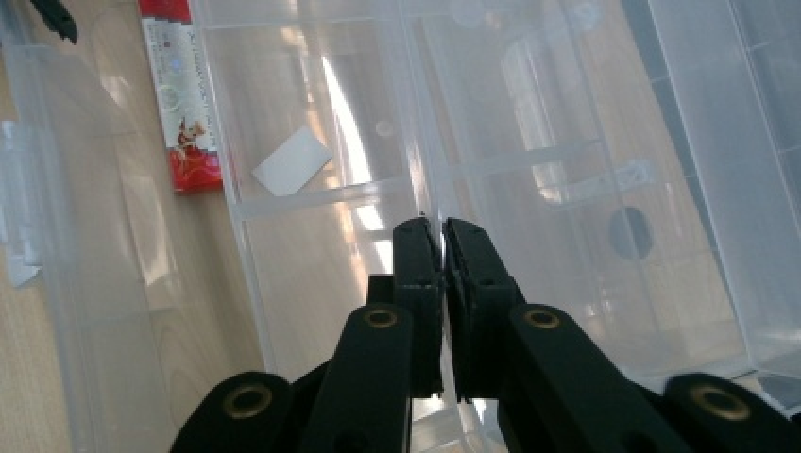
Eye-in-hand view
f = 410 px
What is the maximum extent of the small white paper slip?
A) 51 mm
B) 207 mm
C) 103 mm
A) 51 mm
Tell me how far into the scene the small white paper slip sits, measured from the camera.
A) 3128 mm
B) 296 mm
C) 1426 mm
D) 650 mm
B) 296 mm
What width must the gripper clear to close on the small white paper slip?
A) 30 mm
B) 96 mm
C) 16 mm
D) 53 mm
A) 30 mm
